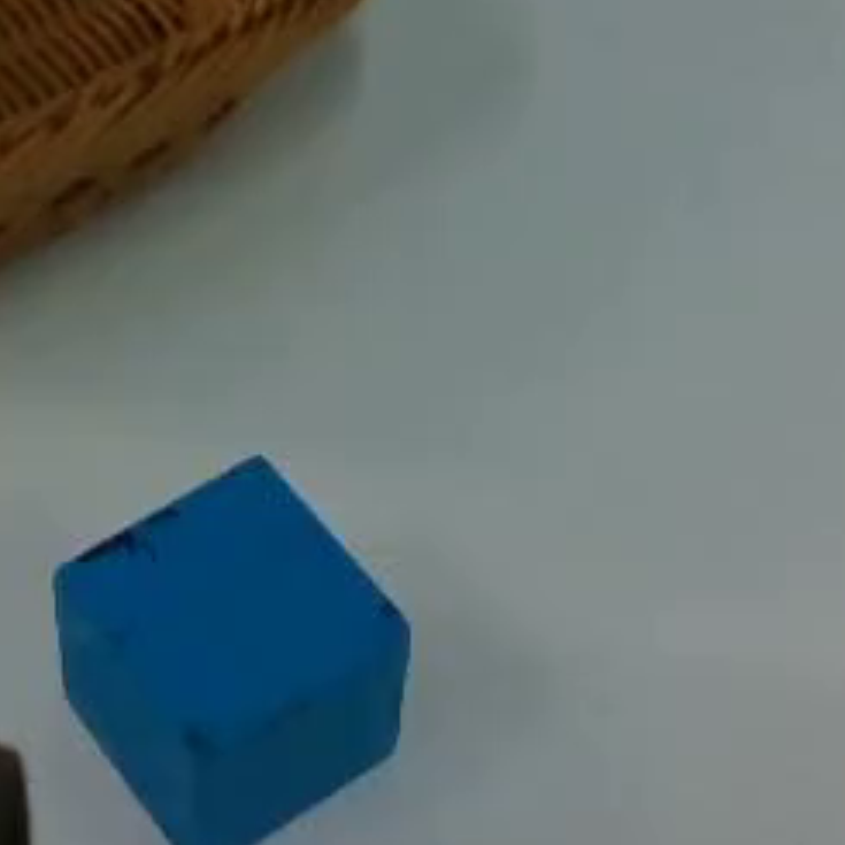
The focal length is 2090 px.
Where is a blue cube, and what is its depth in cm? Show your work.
Position in the image: (229, 657)
Opposite edges: (142, 519), (328, 797)
Span in the image = √((328 - 142)² + (797 - 519)²) = 334 px
True span ≈ 6.8 cm
Depth = focal length · true span / span in the image = 2090 · 6.8 / 334 = 42.6 cm
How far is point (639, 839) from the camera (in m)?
0.419
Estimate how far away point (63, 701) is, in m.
0.443
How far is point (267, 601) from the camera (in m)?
0.398
